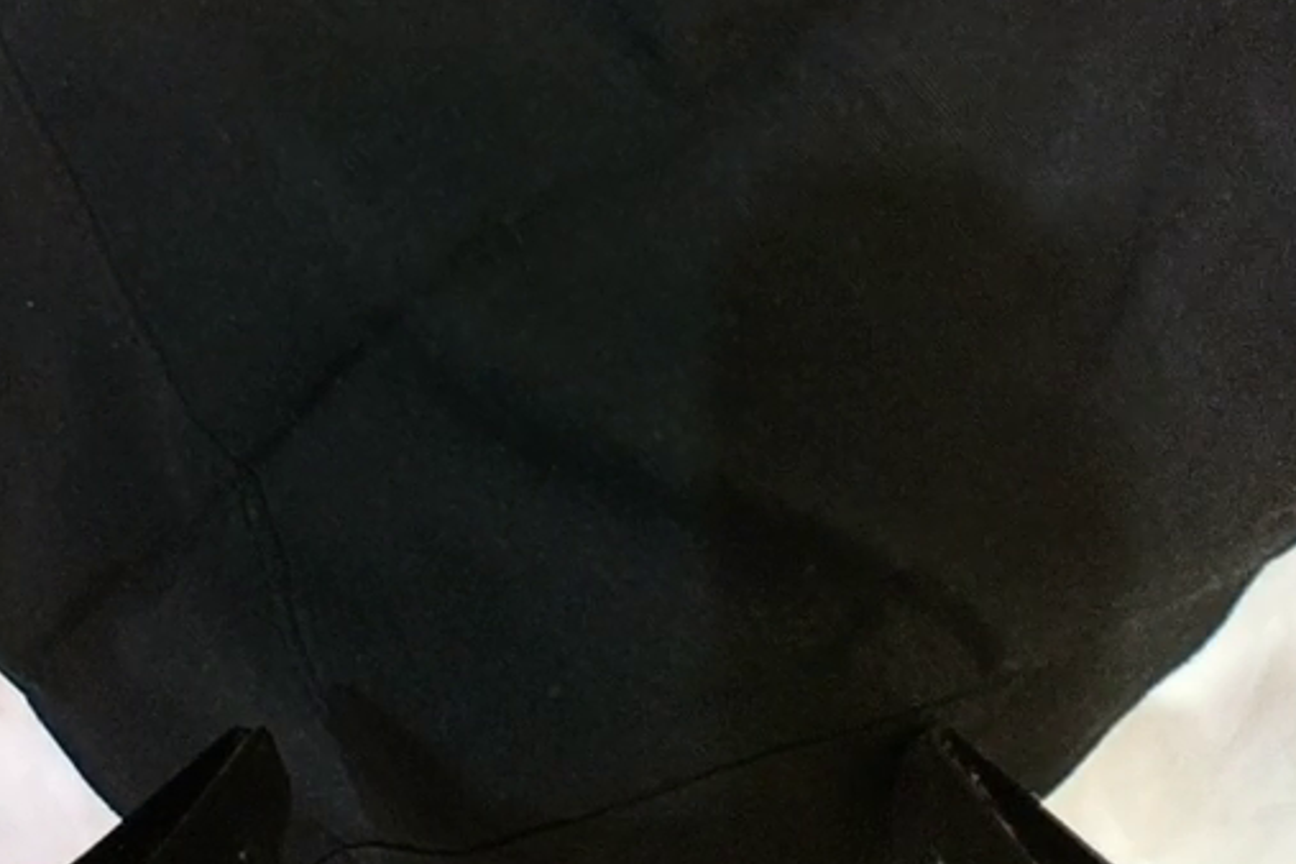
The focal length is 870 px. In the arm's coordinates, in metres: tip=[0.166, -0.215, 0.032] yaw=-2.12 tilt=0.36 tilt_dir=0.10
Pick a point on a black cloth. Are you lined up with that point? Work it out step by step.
Black cloth: at (594, 249)
Spot straight below the gripper: (623, 700)
Error right in the image ≈ -0.005 m
Error up in the image ≈ 0.062 m
Image right, in the arm's axes = (cos(yaw), sin(yaw)) = (cos(-2.12), sin(-2.12)) = (-0.522, -0.853)
Image up, in the arm's axes = (-sin(yaw), cos(yaw)) = (0.853, -0.522)
Move = error right × image right + error up × image up = -0.005 × (-0.522, -0.853) + 0.062 × (0.853, -0.522) = (0.055, -0.028) m
Target = tip + move = (0.166, -0.215) + (0.055, -0.028) = (0.221, -0.243) m
Length of the move = √(0.055² + (-0.028)²) = 0.062 m
Lined up (within 0.02 m)? 0.062 ≥ 0.02, so no
